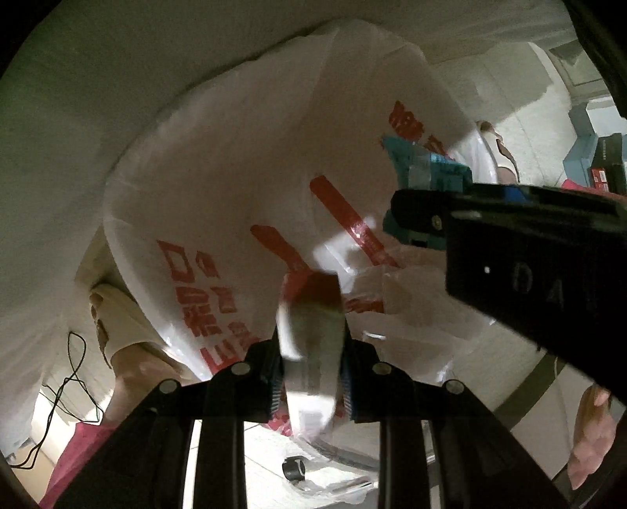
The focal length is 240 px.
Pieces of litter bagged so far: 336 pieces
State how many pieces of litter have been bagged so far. 336 pieces
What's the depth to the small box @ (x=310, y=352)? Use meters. 0.089
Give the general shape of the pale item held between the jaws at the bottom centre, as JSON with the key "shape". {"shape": "elongated, roughly rectangular"}
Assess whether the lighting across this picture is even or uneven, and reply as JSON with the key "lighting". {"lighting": "uneven"}
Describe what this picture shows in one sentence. A black gripper holds a pale item with a reddish end in front of a white plastic bag with red printing, while a crumpled blue wrapper is held by another black device on the right.
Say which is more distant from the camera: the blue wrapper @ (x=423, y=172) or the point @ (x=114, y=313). point @ (x=114, y=313)
